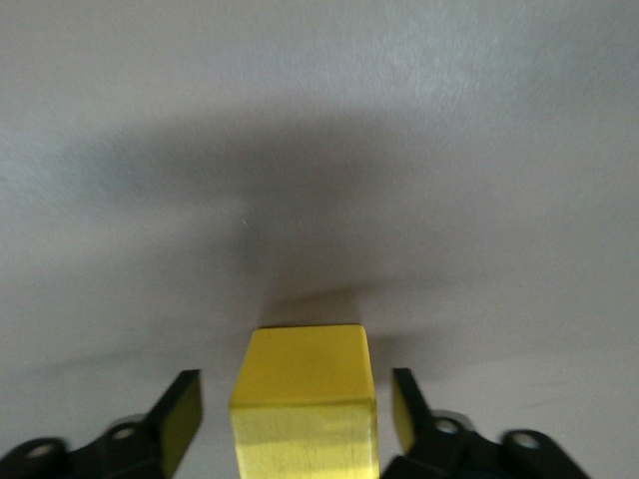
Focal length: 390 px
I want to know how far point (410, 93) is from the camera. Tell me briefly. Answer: The depth is 0.141 m.
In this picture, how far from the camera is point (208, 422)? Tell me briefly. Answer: The camera is 0.189 m from point (208, 422).
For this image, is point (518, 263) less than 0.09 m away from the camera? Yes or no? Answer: No
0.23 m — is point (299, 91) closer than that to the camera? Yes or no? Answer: Yes
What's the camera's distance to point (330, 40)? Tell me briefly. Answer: It's 0.137 m away.
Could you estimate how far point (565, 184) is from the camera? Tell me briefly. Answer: About 0.149 m from the camera.
